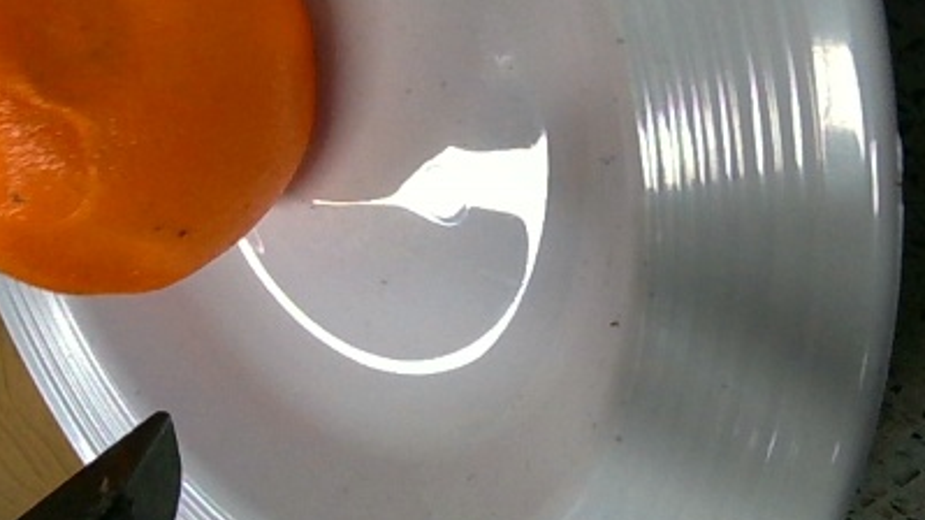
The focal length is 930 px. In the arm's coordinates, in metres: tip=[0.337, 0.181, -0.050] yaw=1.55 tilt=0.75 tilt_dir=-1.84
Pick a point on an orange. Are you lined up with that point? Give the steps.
Orange: at (91, 75)
Where the gripper would land if it went straight down: (620, 380)
Gap right in the image ≈ -0.078 m
Gap up in the image ≈ 0.029 m
Image right, in the arm's axes = (cos(yaw), sin(yaw)) = (cos(1.55), sin(1.55)) = (0.021, 1.000)
Image up, in the arm's axes = (-sin(yaw), cos(yaw)) = (-1.000, 0.021)
Move = gap right × image right + gap up × image up = -0.078 × (0.021, 1.000) + 0.029 × (-1.000, 0.021) = (-0.031, -0.077) m
Goal = tip + move = (0.337, 0.181) + (-0.031, -0.077) = (0.306, 0.104) m
Length of the move = √((-0.031)² + (-0.077)²) = 0.083 m
Lined up (within 0.02 m)? 0.083 ≥ 0.02, so no
